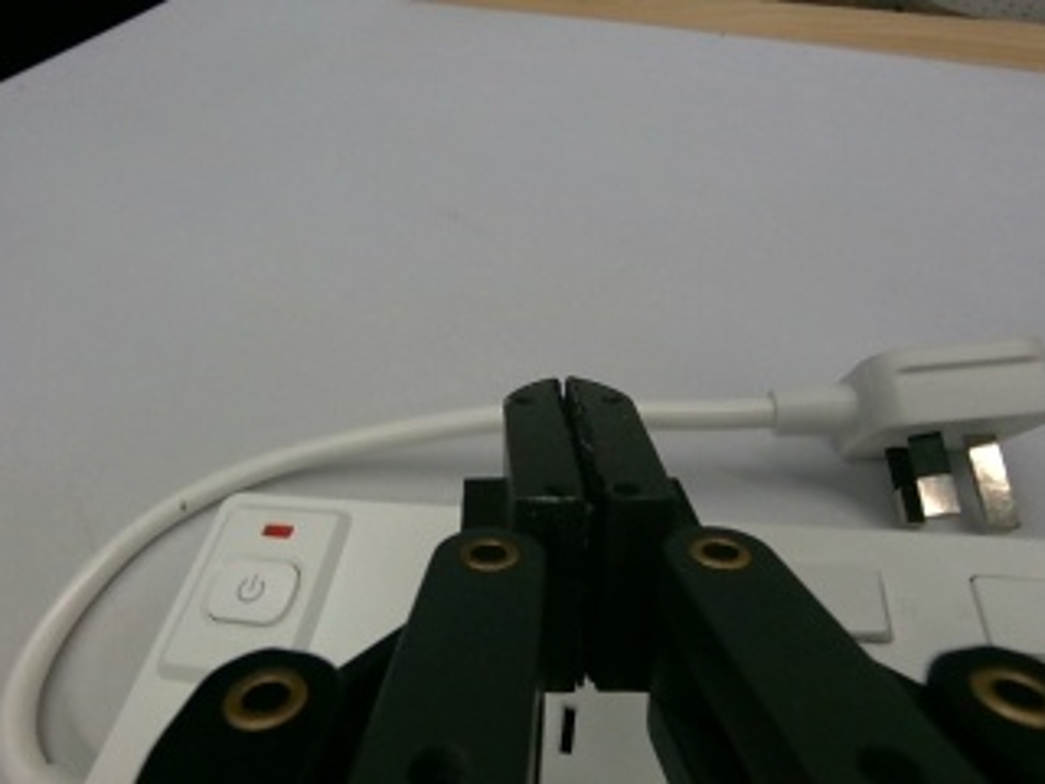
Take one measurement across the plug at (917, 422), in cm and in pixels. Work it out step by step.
Physical size ≈ 3.4 cm
Edges: (911, 352), (926, 518)
Size in pixels = √((926 − 911)² + (518 − 352)²) = 167 px
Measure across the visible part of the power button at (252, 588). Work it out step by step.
Physical size ≈ 1.2 cm
Edges: (250, 621), (255, 562)
Size in pixels = √((255 − 250)² + (621 − 562)²) = 59 px
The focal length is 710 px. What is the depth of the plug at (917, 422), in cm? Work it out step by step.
Depth = focal length × physical size ÷ size in pixels = 710 × 3.4 ÷ 167 = 14.5 cm
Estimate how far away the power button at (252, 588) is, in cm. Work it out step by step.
Depth = focal length × physical size ÷ size in pixels = 710 × 1.2 ÷ 59 = 14.4 cm
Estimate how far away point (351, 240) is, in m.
0.27
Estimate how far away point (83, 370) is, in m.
0.24
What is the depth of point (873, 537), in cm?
13.0
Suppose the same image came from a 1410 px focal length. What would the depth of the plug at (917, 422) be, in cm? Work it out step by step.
Depth = focal length × physical size ÷ size in pixels = 1410 × 3.4 ÷ 167 = 28.7 cm
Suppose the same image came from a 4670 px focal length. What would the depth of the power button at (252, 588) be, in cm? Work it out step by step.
Depth = focal length × physical size ÷ size in pixels = 4670 × 1.2 ÷ 59 = 95.0 cm
